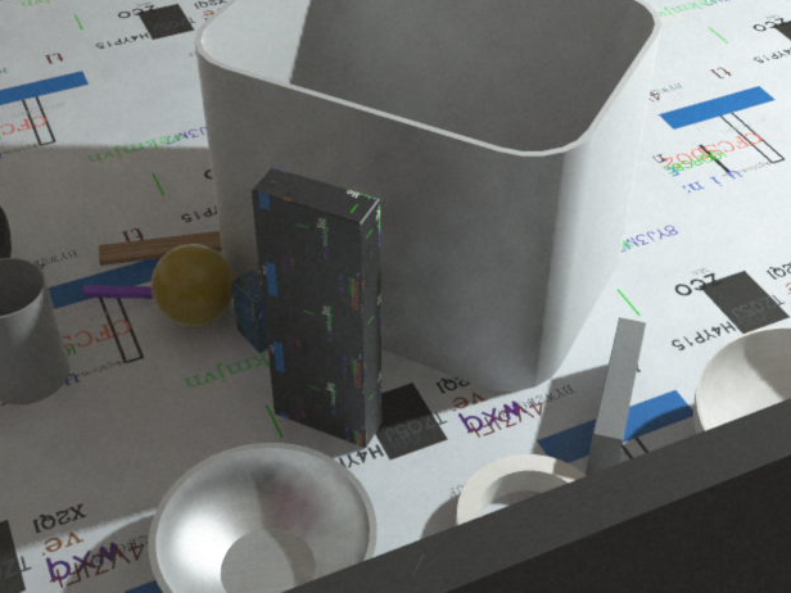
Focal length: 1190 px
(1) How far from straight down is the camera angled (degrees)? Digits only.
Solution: 46
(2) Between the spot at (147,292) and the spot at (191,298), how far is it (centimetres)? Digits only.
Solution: 8.2
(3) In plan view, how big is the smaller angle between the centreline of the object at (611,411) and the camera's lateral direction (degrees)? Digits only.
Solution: 74
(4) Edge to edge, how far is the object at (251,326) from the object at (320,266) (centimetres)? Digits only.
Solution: 4.7
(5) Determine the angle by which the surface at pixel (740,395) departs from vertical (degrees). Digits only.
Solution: 50
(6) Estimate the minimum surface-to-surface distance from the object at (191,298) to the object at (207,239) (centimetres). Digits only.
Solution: 4.7
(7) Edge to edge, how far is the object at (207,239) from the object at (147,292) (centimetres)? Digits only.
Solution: 3.1
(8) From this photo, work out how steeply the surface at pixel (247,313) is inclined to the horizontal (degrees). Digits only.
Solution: 90
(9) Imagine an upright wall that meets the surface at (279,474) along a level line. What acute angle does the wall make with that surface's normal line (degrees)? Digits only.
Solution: 51
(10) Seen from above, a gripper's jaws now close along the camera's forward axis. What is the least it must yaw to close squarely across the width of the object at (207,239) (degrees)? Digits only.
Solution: 11
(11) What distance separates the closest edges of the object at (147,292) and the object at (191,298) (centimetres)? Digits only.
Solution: 1.7
